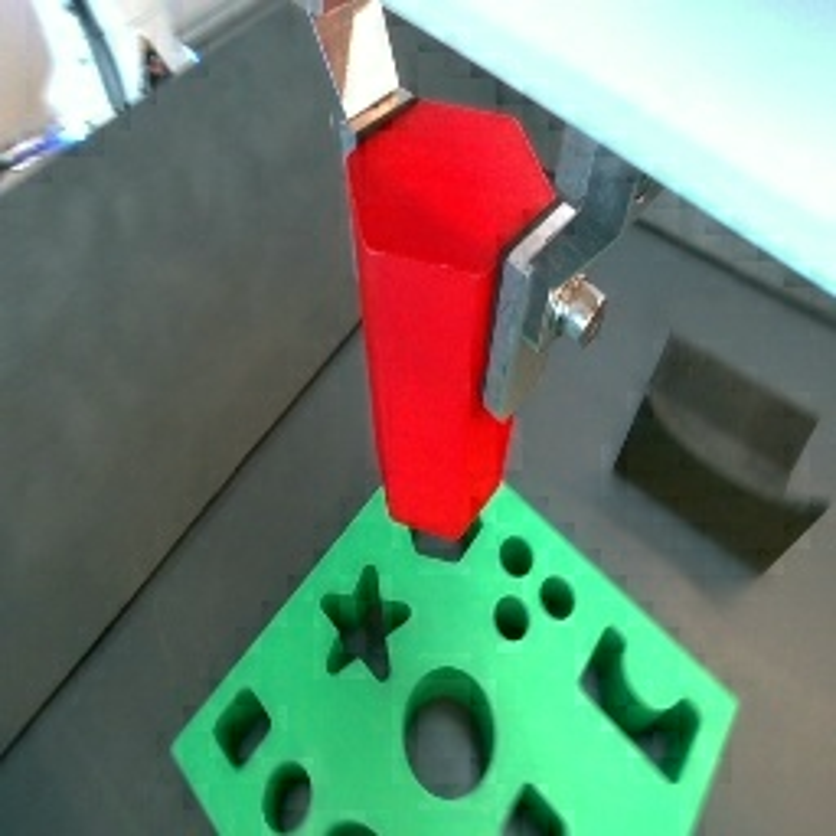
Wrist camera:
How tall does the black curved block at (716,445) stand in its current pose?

As it sits, the black curved block at (716,445) is 6.4 centimeters tall.

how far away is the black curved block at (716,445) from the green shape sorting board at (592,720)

The real-world distance between the green shape sorting board at (592,720) and the black curved block at (716,445) is approximately 23.2 centimeters.

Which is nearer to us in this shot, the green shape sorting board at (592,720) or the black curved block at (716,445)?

Looking at the green shape sorting board at (592,720) and the black curved block at (716,445), the camera sits closer to the green shape sorting board.

